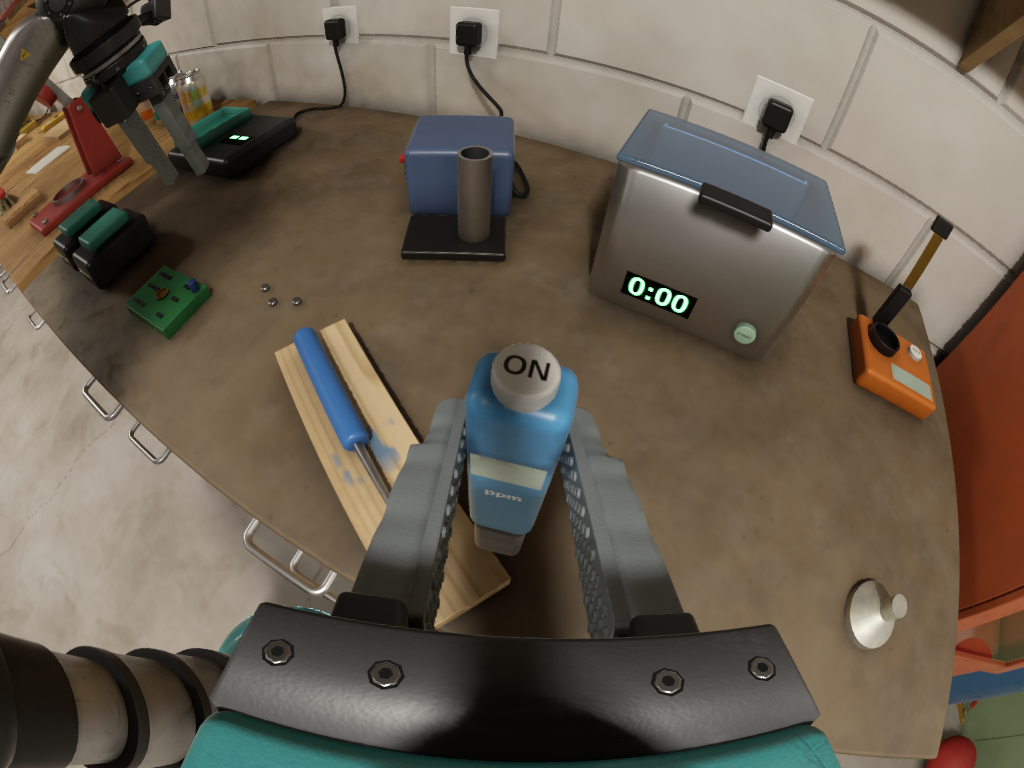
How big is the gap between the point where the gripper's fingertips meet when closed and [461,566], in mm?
150

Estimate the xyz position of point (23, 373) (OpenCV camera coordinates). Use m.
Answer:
(-2.364, -0.051, 1.298)

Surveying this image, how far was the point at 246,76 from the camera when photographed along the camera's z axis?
2.425 feet

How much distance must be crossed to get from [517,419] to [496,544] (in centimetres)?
13.3

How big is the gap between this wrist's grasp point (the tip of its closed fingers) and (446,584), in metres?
0.154

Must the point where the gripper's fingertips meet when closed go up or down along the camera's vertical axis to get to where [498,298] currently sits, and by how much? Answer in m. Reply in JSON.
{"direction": "up", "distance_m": 0.097}

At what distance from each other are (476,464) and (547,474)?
0.023 meters

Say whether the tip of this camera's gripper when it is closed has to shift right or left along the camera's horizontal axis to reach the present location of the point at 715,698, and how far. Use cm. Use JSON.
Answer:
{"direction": "right", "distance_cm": 2.6}

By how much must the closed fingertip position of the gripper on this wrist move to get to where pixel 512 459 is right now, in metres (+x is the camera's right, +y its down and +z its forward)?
(-0.001, 0.008, -0.032)

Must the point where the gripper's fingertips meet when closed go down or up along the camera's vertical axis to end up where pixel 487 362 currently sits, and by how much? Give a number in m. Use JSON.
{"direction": "up", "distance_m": 0.020}

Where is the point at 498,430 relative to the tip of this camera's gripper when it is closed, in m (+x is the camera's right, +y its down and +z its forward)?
(-0.004, -0.002, -0.045)

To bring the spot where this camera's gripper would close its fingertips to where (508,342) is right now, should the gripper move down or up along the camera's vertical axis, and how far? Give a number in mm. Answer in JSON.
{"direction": "up", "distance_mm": 51}

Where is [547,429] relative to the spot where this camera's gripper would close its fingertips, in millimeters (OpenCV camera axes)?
(8, -3, -50)

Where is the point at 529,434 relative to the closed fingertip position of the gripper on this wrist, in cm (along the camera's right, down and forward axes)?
(0.4, -0.1, -4.7)

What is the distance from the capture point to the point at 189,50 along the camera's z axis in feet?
2.348

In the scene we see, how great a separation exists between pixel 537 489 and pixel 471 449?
0.028m

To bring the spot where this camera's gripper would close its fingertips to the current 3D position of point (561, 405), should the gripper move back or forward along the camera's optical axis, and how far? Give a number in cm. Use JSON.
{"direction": "back", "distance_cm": 5.0}

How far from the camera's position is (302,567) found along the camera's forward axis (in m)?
1.068

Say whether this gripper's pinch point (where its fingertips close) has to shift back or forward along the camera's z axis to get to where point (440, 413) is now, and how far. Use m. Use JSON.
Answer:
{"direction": "back", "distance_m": 0.018}

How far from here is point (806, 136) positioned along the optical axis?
46.1cm
